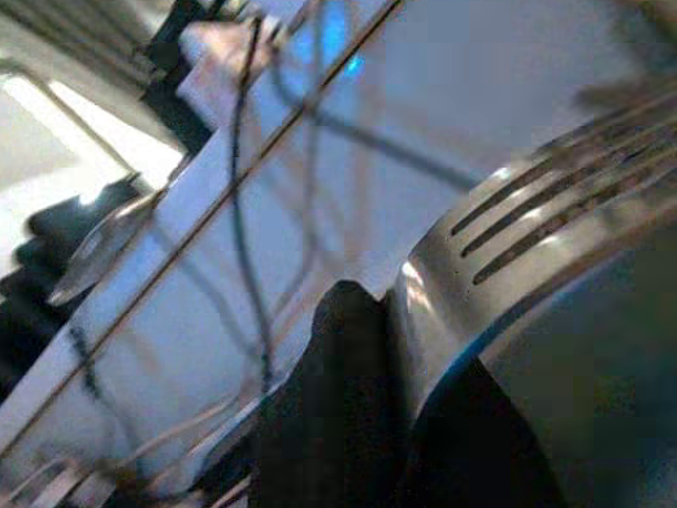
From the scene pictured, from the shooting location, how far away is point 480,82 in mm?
391

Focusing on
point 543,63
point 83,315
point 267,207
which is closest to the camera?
point 543,63

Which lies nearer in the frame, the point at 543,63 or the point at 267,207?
the point at 543,63

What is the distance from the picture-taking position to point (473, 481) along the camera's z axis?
0.06 metres

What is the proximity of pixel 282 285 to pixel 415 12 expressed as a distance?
0.834 feet

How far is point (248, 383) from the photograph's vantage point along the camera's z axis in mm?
540

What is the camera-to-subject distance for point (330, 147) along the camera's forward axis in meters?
0.43

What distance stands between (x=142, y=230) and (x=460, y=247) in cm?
45.9

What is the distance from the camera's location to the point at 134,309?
1.775ft

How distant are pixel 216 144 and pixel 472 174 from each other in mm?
211

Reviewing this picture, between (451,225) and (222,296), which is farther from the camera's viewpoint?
(222,296)

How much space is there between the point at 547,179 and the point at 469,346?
29 mm

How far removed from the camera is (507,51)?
380 millimetres

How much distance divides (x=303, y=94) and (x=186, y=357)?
1.005 feet

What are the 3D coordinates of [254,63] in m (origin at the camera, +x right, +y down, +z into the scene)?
(-0.065, -0.148, 0.406)

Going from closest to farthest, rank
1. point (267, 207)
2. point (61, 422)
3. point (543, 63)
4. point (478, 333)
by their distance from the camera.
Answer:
point (478, 333) → point (543, 63) → point (267, 207) → point (61, 422)

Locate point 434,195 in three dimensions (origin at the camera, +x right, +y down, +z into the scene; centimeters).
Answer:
(8.0, -4.9, 43.4)

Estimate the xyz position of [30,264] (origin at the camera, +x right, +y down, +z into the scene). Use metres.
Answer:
(-0.366, 0.013, 0.619)

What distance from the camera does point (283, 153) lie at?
0.43 meters

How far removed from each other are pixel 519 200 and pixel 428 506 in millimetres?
43

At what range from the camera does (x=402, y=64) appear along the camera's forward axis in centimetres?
39.4

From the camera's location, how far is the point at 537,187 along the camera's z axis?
7.4 centimetres

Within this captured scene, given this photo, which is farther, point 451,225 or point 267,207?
point 267,207
